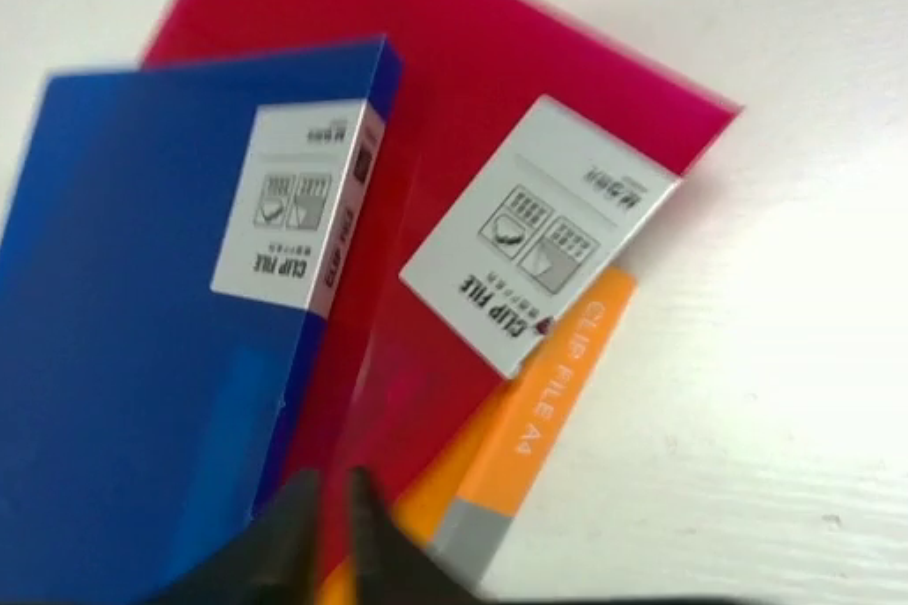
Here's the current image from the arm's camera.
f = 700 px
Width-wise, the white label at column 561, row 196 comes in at 7.0 cm.
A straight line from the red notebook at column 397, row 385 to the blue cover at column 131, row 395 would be 11.8 cm long.
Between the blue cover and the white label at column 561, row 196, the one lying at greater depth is the blue cover.
